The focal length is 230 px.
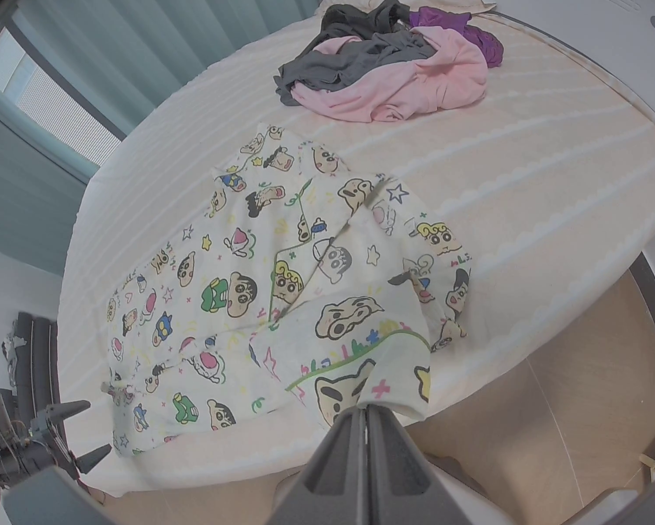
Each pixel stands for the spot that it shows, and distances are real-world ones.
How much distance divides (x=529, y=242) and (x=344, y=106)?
12.87 inches

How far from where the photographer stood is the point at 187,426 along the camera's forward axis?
0.718 ft

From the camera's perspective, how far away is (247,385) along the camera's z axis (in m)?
0.213

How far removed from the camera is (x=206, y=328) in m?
0.274

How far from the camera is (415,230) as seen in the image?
0.233 meters

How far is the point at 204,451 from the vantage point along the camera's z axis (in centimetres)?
21.3

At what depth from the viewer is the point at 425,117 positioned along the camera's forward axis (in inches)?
11.87

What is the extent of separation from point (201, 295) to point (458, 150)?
0.403 meters

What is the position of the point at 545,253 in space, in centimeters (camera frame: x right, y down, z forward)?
(23.7, -1.8, 18.1)

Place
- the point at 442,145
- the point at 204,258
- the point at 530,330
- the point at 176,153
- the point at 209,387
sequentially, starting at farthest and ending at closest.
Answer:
the point at 176,153 → the point at 204,258 → the point at 442,145 → the point at 209,387 → the point at 530,330

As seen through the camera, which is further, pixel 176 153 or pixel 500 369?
pixel 176 153

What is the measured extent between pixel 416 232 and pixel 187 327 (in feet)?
1.056

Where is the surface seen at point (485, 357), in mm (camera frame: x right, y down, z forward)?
(151, 89, 172)

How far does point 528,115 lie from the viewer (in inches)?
9.89

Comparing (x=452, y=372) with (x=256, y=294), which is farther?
(x=256, y=294)

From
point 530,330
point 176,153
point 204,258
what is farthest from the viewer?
point 176,153

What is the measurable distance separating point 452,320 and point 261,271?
217 millimetres

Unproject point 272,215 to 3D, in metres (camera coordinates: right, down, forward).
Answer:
(-0.072, -0.061, 0.296)

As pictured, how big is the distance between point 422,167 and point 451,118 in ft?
0.402

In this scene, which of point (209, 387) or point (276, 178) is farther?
point (276, 178)

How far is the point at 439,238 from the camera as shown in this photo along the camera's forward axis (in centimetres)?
22.1

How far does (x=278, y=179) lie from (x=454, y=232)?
0.829 ft

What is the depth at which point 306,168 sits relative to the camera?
0.287m
